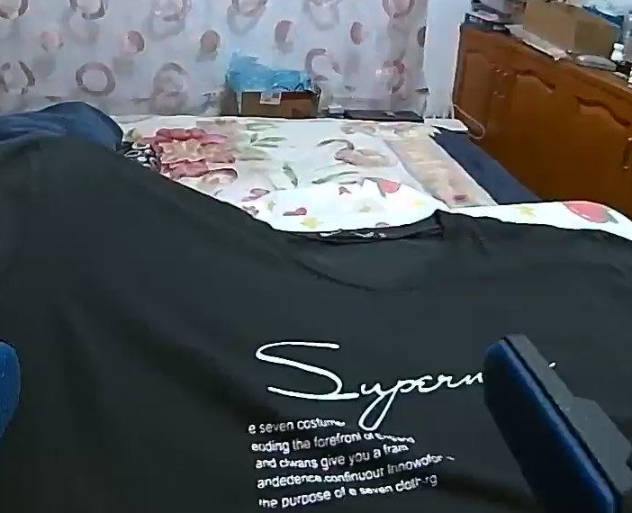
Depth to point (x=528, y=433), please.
0.10 meters
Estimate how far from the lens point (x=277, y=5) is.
1.96 meters
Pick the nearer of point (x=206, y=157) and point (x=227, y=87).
point (x=206, y=157)
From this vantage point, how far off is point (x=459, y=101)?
2.31 meters
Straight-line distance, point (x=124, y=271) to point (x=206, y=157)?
1.00 meters
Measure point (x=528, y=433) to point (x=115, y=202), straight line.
0.28 meters
